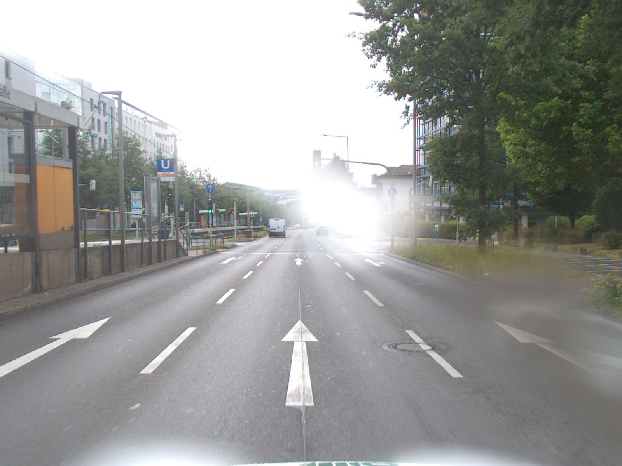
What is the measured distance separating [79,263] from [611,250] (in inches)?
814

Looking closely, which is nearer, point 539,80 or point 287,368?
point 287,368

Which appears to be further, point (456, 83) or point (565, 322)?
point (456, 83)

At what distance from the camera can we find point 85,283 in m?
14.5

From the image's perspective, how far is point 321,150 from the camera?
132ft

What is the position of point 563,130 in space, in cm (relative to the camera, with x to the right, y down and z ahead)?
(1220, -473, 3015)

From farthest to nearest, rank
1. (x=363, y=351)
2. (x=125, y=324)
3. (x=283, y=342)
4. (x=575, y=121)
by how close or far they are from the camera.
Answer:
1. (x=575, y=121)
2. (x=125, y=324)
3. (x=283, y=342)
4. (x=363, y=351)

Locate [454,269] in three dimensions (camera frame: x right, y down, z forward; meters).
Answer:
(4.69, 1.13, 20.54)

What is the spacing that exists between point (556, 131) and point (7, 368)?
2786 cm

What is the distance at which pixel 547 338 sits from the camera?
8689mm

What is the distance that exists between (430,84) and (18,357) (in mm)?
16811

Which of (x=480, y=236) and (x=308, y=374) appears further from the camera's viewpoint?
(x=480, y=236)

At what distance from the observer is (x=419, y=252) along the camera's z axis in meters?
27.8

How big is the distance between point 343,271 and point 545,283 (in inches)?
278

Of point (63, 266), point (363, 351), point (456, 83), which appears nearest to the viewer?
point (363, 351)

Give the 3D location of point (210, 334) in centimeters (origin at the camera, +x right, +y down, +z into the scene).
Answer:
(-138, 133, 865)

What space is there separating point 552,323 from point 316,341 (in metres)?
4.13

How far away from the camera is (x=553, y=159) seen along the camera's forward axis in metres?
27.6

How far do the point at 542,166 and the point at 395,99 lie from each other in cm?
814

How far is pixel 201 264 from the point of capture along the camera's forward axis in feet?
77.0

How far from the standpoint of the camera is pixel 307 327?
9452 mm

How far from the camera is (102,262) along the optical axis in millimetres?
16602

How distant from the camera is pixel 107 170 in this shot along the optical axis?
7722 cm
